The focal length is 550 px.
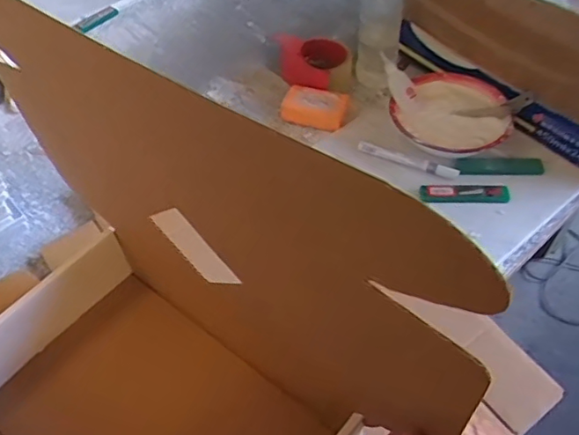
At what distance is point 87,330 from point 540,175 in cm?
60.0

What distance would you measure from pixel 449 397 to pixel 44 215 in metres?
0.608

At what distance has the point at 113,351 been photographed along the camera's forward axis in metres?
0.591

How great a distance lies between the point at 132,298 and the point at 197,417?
15.8 cm

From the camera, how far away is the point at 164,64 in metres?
0.946

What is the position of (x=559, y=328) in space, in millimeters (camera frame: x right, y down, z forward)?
(679, 280, 1393)

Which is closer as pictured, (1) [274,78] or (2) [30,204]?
(2) [30,204]

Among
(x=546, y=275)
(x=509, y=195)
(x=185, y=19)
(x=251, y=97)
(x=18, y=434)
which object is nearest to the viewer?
(x=18, y=434)

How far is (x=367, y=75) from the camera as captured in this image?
0.844 m

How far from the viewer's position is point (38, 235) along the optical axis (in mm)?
733

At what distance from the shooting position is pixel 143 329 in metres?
0.602

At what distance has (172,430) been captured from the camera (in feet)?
1.837

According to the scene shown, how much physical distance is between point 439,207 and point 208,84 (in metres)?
0.428

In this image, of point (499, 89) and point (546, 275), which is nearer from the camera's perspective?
point (499, 89)

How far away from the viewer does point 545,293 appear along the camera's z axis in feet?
4.830

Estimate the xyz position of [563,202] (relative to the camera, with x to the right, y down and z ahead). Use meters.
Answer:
(0.355, -0.019, 0.716)

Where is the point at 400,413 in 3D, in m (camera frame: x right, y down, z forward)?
(0.081, 0.143, 0.403)

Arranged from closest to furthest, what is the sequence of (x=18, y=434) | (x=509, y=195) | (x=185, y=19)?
(x=18, y=434), (x=509, y=195), (x=185, y=19)

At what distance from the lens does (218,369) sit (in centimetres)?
57.1

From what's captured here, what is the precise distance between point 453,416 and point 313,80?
0.608 metres

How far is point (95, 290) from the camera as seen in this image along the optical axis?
626 mm

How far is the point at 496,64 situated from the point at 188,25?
0.545m

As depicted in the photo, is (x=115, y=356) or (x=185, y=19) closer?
(x=115, y=356)
